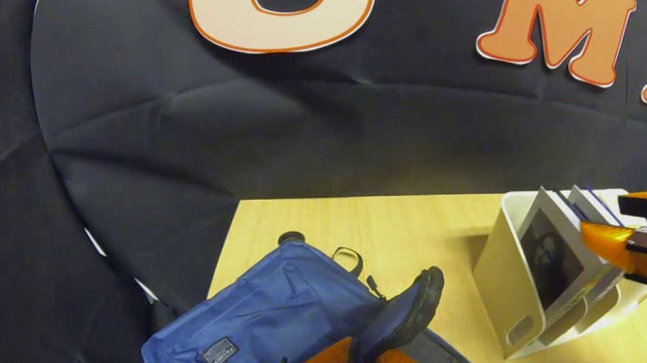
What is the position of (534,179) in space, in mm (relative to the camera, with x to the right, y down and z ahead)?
(548, -20, 649)

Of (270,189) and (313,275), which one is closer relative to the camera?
(313,275)

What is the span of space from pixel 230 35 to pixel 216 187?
15.20 inches

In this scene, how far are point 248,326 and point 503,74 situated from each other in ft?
2.038

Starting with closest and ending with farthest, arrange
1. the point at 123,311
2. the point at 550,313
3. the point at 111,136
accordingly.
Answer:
1. the point at 550,313
2. the point at 111,136
3. the point at 123,311

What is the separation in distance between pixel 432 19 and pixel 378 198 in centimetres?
47.2

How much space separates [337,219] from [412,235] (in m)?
0.169

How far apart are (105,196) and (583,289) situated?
888 millimetres

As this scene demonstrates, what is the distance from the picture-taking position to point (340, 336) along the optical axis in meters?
0.333

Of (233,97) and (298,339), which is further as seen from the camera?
(233,97)

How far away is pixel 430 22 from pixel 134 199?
27.70 inches

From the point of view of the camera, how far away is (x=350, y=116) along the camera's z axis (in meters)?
0.544

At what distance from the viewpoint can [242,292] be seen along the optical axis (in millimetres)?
376

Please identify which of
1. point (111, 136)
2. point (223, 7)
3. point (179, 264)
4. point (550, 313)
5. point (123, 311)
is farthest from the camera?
point (179, 264)

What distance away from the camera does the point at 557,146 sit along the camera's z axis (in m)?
0.565

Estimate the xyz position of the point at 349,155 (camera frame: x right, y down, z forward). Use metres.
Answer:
(0.053, -0.062, 0.613)

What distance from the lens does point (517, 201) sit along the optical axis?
0.438m

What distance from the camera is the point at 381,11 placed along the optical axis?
38.4 centimetres

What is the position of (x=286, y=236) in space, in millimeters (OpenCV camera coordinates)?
(-78, 130, 616)

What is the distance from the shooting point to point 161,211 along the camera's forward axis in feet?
2.096

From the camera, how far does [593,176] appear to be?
24.17 inches

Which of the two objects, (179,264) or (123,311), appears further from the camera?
(179,264)

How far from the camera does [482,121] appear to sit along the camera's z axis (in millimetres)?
535
